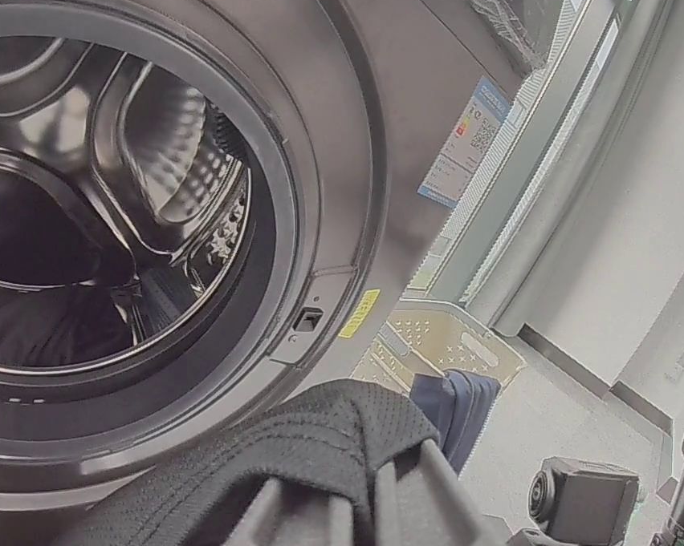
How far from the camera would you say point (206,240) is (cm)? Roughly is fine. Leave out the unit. 58
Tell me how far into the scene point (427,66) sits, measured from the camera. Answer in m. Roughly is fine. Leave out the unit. 0.25
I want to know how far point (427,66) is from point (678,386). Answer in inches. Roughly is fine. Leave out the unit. 104
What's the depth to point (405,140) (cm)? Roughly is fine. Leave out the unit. 29
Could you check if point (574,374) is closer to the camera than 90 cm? No.
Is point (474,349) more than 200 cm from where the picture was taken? No.
